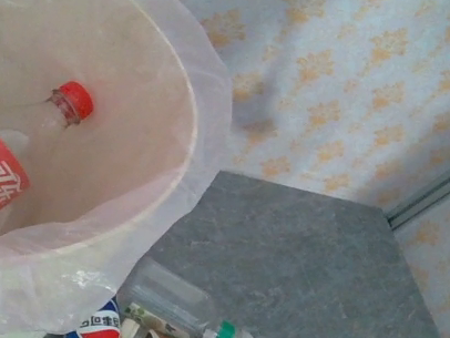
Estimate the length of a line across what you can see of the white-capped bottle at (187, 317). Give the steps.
True size ~ 6.0 cm
Endpoints: (175, 337), (203, 291)
Size in pixels = sqrt((203 - 175)**2 + (337 - 291)**2) = 54 px
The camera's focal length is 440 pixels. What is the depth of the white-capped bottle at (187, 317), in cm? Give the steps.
Depth = focal length * true size / size in pixels = 440 * 6.0 / 54 = 48.9 cm
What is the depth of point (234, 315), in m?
0.57
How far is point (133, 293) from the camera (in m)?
0.46
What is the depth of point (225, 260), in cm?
61.5
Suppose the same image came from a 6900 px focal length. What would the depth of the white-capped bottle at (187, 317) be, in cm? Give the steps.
Depth = focal length * true size / size in pixels = 6900 * 6.0 / 54 = 766.7 cm
